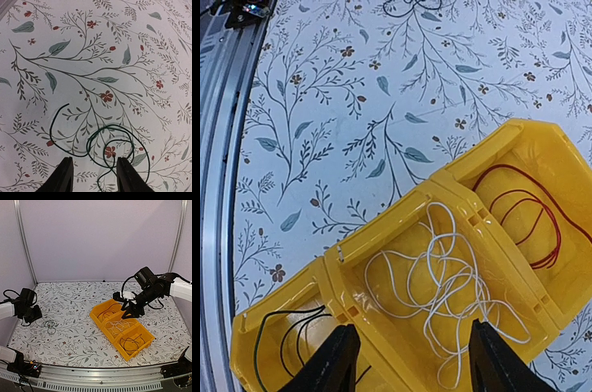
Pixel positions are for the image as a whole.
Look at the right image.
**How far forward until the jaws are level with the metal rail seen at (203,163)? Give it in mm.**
roughly 214 millimeters

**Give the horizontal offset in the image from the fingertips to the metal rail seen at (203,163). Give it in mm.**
260 millimeters to the left

